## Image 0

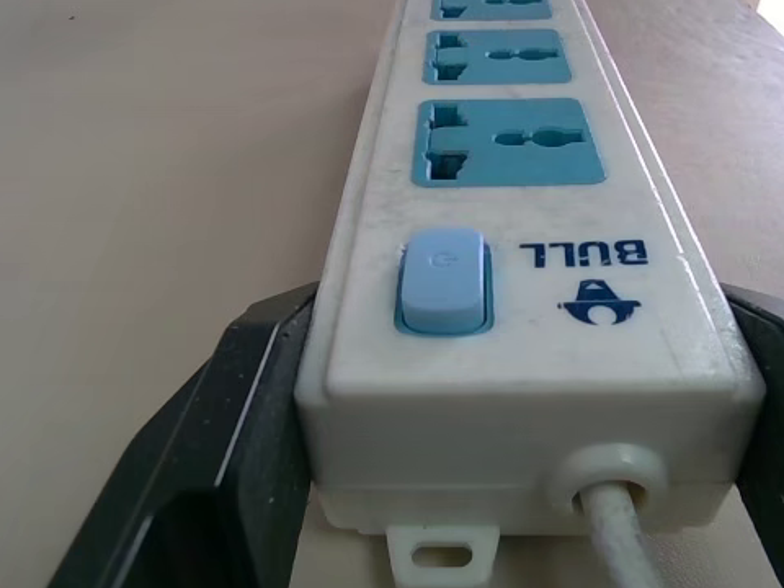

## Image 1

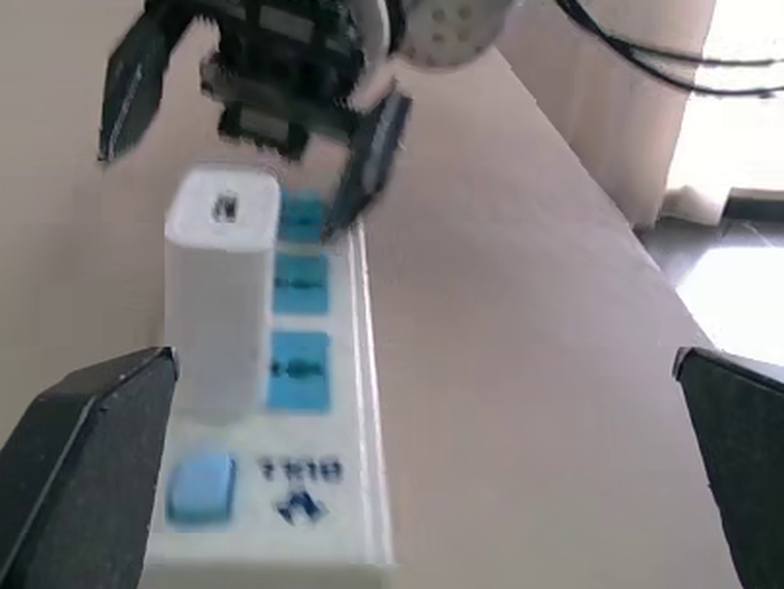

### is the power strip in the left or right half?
left

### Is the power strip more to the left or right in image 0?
right

